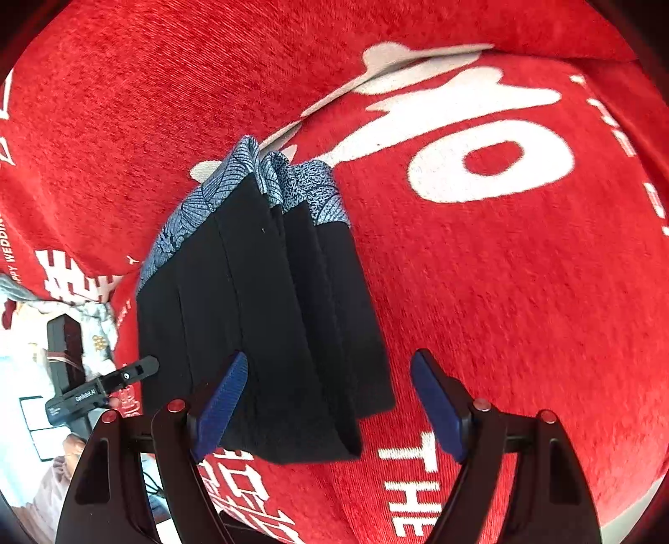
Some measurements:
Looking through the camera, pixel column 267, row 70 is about 0.135 metres away.
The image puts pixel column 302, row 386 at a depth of 0.112 metres.
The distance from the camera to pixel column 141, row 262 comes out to 0.360 metres.
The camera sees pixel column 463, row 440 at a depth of 0.059 metres.
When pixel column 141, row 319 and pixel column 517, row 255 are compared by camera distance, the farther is pixel column 141, row 319.
